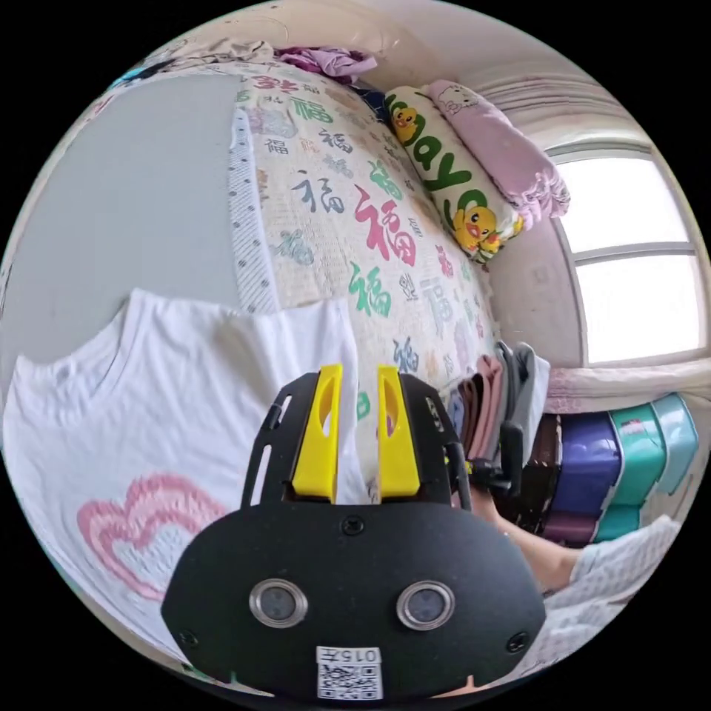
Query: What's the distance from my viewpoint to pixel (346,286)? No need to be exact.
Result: around 35 cm
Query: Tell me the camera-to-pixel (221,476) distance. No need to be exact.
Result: around 19 cm
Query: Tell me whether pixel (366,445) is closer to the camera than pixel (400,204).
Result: yep
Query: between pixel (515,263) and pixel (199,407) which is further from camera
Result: pixel (515,263)
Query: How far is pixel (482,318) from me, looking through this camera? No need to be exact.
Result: around 92 cm
